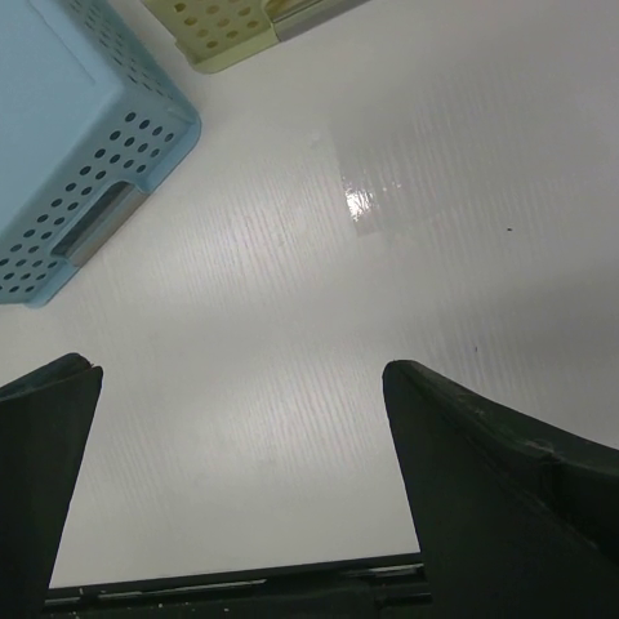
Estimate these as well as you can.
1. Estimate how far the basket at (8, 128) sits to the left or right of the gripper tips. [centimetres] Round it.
Laterally, the basket at (8, 128) lies away from the gripper tips by 14cm left.
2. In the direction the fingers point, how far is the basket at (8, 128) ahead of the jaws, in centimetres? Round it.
In the gripper's forward direction, the gap from the tips to the basket at (8, 128) measures 19cm.
